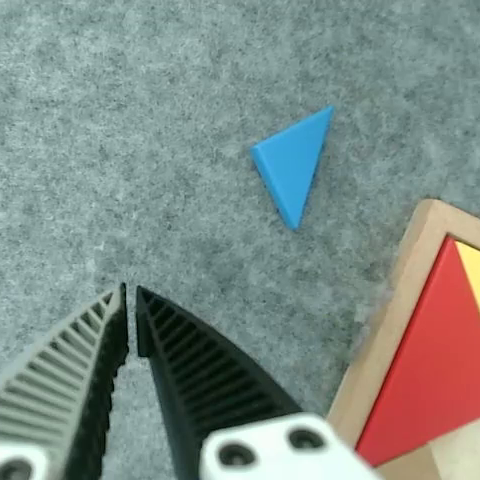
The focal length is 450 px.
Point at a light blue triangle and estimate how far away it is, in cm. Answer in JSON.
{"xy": [293, 166], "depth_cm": 16.7}
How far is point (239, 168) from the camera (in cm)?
17.3
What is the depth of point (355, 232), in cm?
17.5
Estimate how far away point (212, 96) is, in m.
0.17
